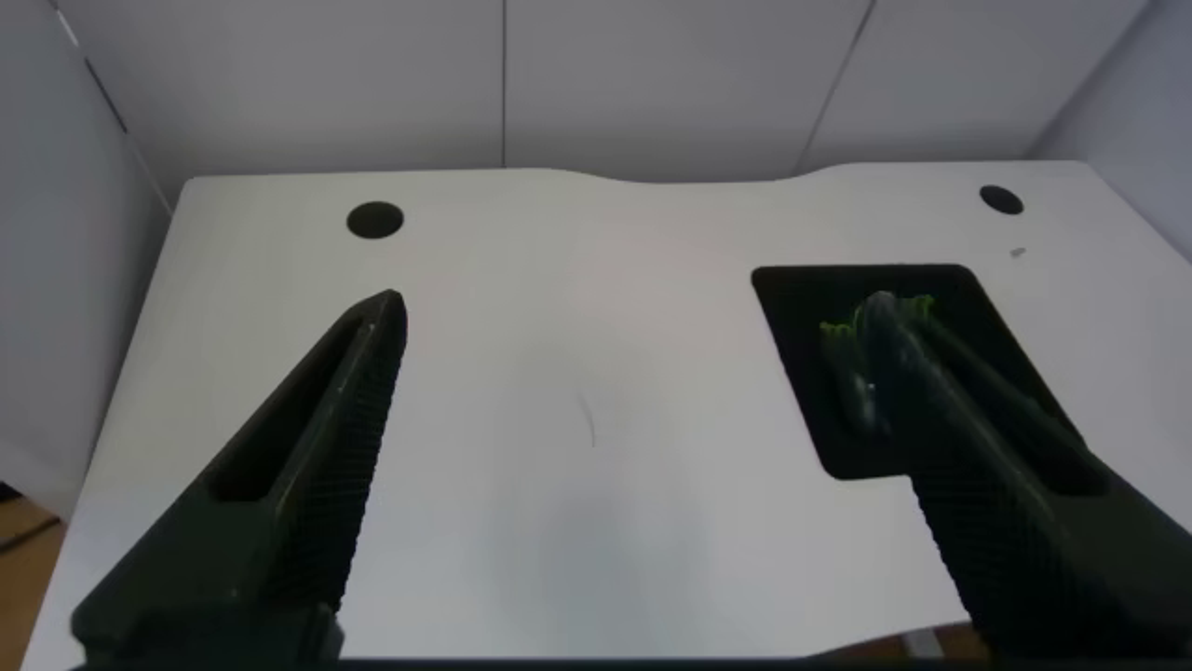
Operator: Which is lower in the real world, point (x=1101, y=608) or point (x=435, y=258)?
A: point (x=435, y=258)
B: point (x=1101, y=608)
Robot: A
